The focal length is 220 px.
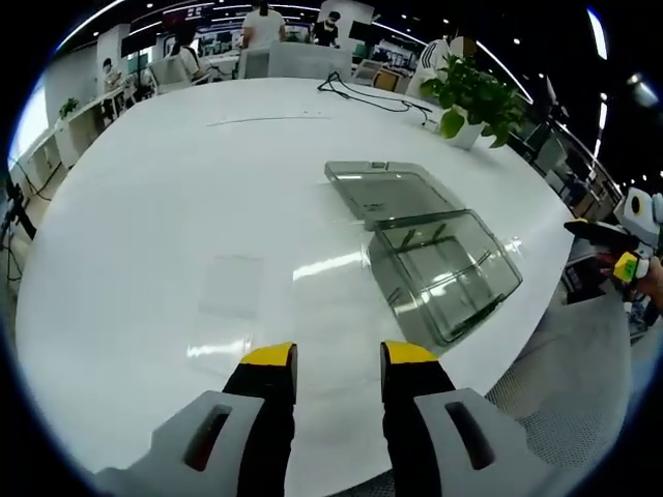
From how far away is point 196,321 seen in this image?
141 mm

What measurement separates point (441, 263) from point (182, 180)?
34.9 cm

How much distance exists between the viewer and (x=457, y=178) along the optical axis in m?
0.401

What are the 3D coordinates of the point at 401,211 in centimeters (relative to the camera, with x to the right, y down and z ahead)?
(7.0, -3.9, 22.7)

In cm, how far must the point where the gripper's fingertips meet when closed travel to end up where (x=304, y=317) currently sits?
5.9

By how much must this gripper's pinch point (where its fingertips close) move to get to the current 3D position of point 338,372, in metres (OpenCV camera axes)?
(-0.003, 0.035, 0.029)

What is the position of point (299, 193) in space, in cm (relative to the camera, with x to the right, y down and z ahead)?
(-4.5, -6.6, 25.7)

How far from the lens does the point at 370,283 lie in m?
0.200

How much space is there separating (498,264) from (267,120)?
480mm

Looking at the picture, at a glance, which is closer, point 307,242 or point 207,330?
point 207,330

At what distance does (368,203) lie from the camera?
22.7 centimetres

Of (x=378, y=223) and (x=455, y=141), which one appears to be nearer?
(x=378, y=223)

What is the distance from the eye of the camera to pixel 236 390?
6.3cm

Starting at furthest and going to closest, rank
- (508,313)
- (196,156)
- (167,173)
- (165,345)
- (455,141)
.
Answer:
(455,141)
(196,156)
(167,173)
(508,313)
(165,345)

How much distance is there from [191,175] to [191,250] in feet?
0.442

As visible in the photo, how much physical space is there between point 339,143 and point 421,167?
0.505 feet

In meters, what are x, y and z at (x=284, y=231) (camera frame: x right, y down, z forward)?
(-0.053, -0.016, 0.216)

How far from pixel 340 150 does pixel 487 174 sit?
454 mm

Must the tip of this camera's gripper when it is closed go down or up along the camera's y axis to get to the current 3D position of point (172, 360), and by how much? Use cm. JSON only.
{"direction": "down", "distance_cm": 2.9}

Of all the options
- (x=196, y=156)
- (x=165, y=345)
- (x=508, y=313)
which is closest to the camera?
(x=165, y=345)

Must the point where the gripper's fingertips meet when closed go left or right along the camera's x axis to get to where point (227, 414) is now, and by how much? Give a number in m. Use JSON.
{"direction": "left", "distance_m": 0.042}

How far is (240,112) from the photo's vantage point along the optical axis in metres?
0.404

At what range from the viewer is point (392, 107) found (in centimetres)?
68.0

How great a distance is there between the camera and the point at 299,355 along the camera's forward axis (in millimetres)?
147

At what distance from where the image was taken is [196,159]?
0.869 ft

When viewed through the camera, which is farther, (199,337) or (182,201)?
(182,201)

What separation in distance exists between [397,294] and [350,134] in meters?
0.360
